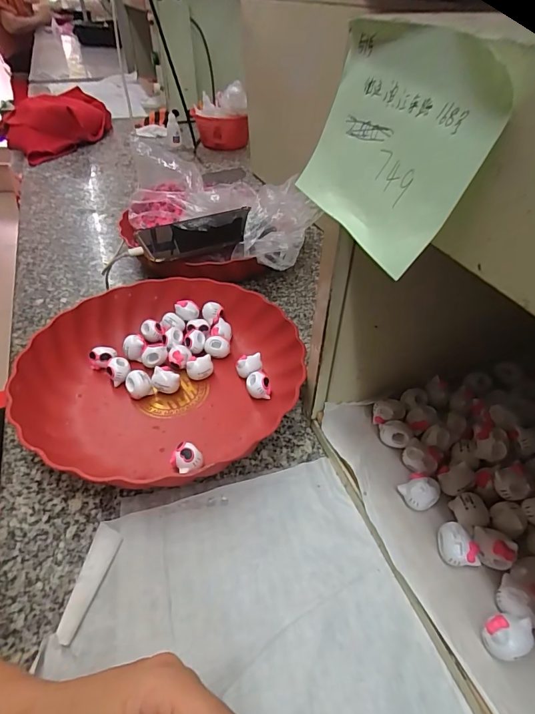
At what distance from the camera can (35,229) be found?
2.127 ft

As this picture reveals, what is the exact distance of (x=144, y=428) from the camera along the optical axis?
35.3 centimetres

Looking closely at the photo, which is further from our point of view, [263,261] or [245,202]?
[245,202]

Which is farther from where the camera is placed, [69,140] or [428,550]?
[69,140]

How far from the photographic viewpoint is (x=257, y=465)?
32.9cm

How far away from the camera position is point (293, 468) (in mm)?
320

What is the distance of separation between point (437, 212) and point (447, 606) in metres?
0.226

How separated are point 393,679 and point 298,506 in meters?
0.111

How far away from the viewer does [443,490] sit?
28.8 centimetres

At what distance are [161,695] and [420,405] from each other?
0.261 meters

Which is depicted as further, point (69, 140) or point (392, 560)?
point (69, 140)

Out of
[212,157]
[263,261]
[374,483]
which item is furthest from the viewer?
[212,157]

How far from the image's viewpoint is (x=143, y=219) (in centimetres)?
55.8

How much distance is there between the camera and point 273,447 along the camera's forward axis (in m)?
0.341

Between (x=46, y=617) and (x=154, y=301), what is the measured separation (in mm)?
295

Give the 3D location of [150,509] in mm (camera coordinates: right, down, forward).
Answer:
(-86, 112, 298)

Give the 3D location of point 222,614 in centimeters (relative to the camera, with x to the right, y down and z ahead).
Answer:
(-2.8, 15.7, 24.8)

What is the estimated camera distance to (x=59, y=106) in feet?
3.206

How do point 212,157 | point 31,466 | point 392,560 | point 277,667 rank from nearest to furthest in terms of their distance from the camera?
point 277,667 → point 392,560 → point 31,466 → point 212,157

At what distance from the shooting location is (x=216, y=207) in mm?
533

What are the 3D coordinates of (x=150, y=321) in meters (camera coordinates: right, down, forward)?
(-0.123, -0.038, 0.427)

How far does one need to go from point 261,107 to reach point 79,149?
1.437 feet

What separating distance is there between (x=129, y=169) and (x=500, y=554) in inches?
36.73
